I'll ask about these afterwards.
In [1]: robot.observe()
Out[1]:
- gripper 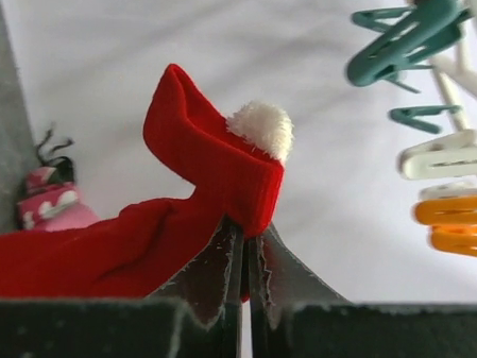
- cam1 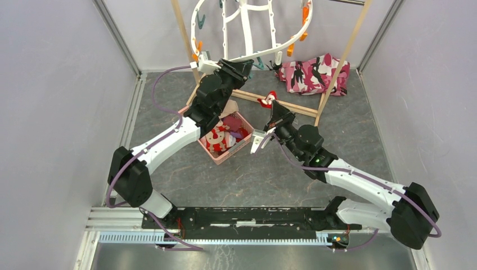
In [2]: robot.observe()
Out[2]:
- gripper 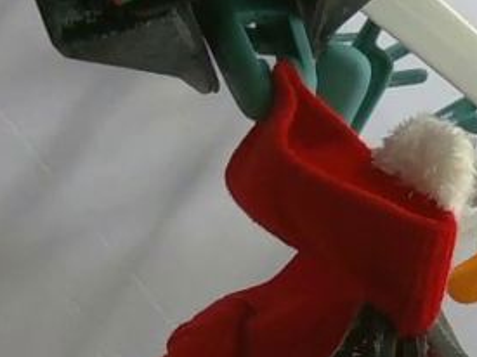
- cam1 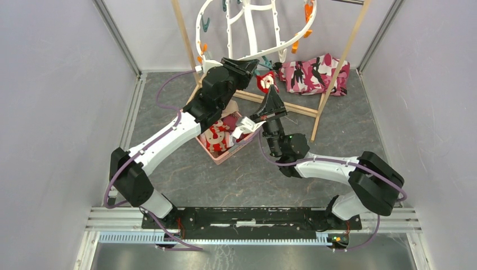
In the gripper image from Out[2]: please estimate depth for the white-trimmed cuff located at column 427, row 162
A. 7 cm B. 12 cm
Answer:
B.
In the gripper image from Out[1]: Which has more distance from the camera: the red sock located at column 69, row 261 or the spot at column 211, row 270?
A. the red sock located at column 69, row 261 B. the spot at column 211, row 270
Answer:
A.
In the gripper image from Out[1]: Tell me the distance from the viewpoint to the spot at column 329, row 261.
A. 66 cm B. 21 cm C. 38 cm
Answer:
A.
